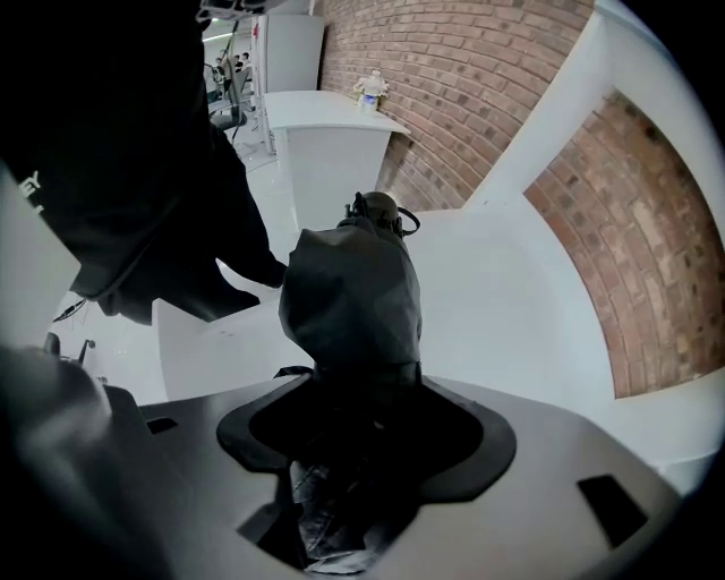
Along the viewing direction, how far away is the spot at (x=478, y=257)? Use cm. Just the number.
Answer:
28.7
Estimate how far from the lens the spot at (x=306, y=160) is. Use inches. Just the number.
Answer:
23.5
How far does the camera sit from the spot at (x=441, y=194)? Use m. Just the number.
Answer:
0.685
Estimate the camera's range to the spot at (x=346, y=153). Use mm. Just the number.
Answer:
641
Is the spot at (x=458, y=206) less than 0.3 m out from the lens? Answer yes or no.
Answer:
No.
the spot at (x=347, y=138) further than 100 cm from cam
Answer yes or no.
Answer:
No.
